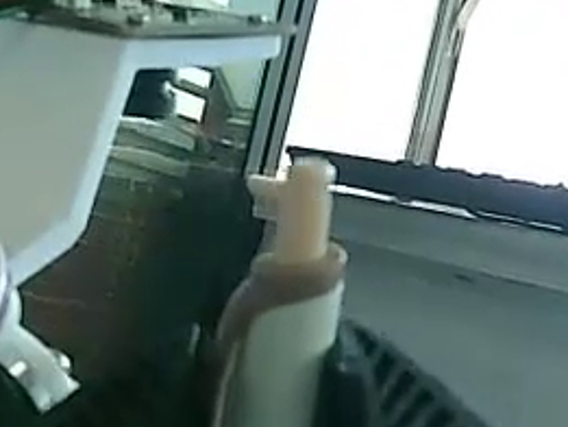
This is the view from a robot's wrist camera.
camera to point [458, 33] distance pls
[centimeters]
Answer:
Around 86.1 centimeters.
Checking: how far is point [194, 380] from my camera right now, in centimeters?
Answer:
It's 12.0 centimeters away.
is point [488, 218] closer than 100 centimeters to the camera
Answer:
yes
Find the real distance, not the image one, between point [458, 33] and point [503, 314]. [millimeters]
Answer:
374 millimeters
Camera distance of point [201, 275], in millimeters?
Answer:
Its depth is about 758 millimeters.
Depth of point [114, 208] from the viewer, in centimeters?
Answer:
About 71.4 centimeters.
